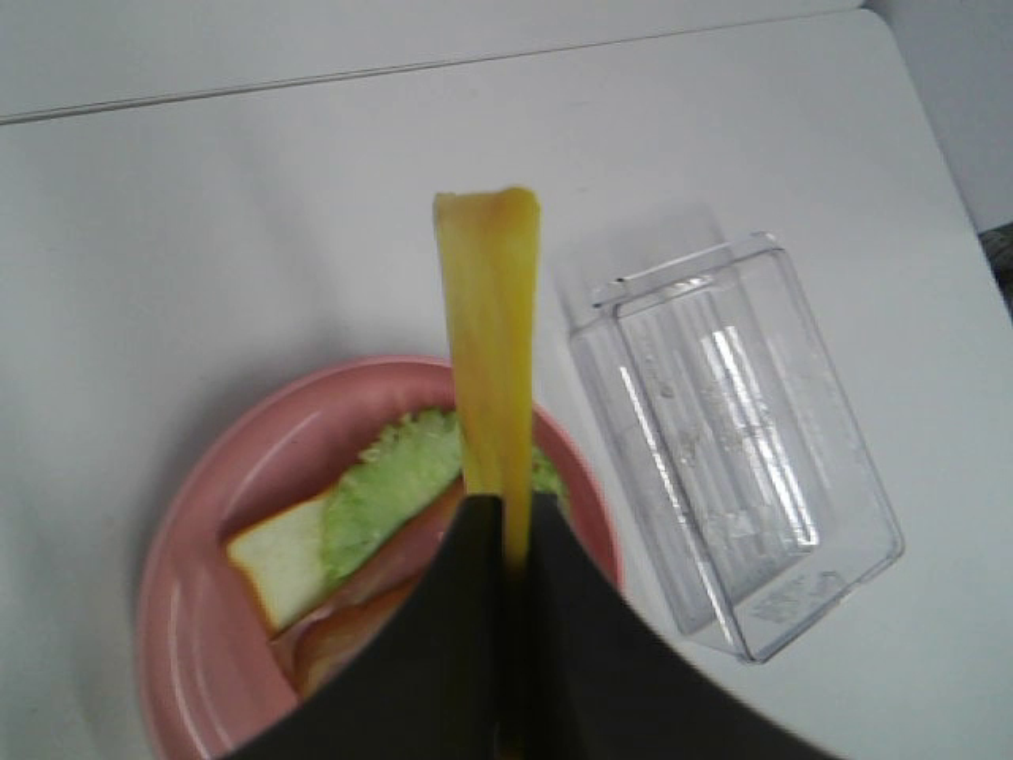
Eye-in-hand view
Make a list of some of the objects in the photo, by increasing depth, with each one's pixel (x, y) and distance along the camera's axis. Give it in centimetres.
pink bowl: [211, 681]; 30.4 cm
bread slice: [279, 556]; 30.6 cm
clear plastic container: [755, 494]; 46.2 cm

